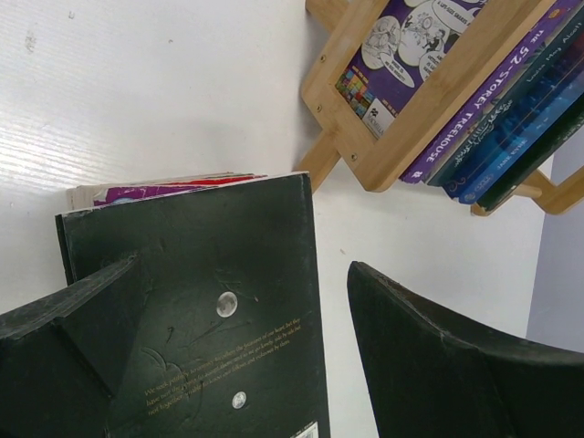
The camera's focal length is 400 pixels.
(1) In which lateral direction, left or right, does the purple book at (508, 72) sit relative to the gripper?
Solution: Right.
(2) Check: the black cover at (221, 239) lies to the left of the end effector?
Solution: Yes.
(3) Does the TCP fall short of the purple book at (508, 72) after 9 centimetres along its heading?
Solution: Yes.
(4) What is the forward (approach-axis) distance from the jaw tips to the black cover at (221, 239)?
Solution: Approx. 4.4 centimetres.
